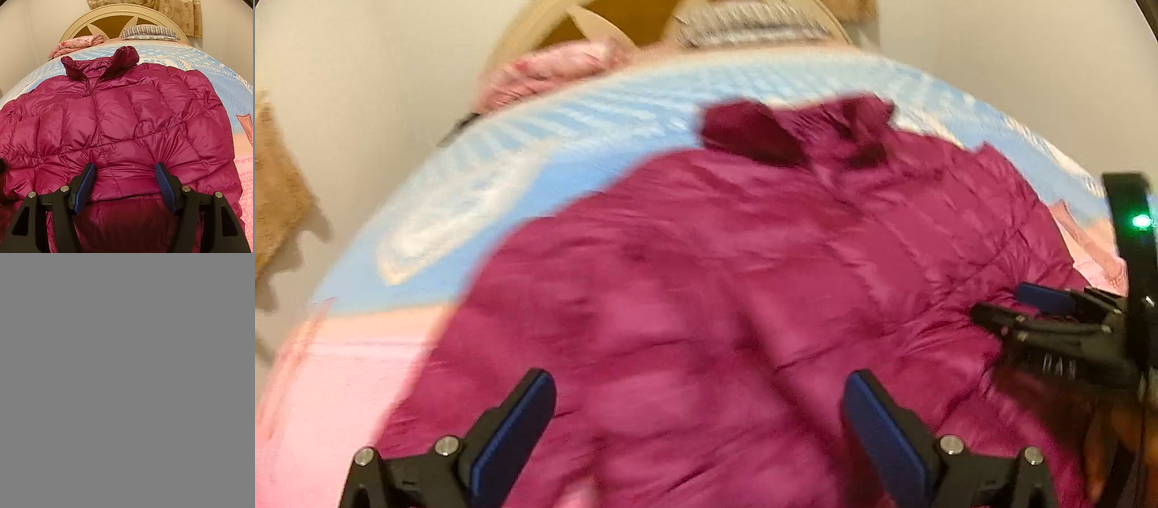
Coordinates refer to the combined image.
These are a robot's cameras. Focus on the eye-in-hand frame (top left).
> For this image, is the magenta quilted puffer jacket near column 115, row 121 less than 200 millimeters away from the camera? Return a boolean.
True
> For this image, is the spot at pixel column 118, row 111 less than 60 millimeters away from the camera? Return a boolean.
False
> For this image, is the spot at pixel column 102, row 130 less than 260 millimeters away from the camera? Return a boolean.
True
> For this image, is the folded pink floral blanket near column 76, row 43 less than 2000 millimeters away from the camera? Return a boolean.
True
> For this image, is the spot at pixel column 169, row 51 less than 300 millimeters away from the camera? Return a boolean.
False
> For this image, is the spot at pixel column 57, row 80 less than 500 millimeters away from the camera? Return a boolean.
True
